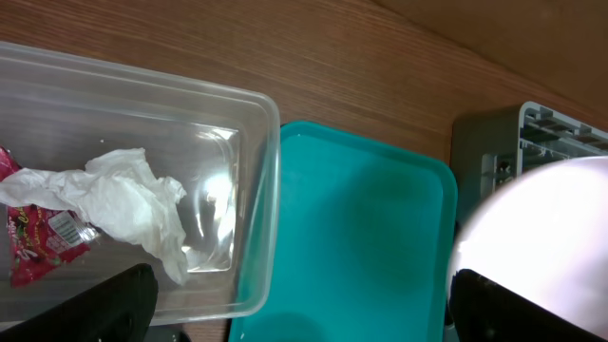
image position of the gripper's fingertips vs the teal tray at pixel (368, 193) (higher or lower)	lower
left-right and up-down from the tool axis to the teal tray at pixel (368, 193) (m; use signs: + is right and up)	[+0.085, -0.138]
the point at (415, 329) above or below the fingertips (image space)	below
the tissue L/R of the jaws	left
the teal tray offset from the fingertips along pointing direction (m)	0.294
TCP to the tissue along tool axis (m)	0.152
